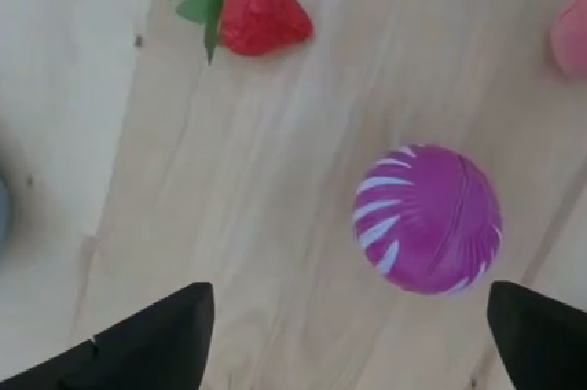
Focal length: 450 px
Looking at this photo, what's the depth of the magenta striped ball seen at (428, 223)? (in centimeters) About 14.5 centimeters.
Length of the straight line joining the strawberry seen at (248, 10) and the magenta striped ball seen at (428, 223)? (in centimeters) About 9.6 centimeters.
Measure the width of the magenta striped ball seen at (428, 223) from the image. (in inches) About 2.0 inches.
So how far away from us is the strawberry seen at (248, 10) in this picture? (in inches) About 6.1 inches.
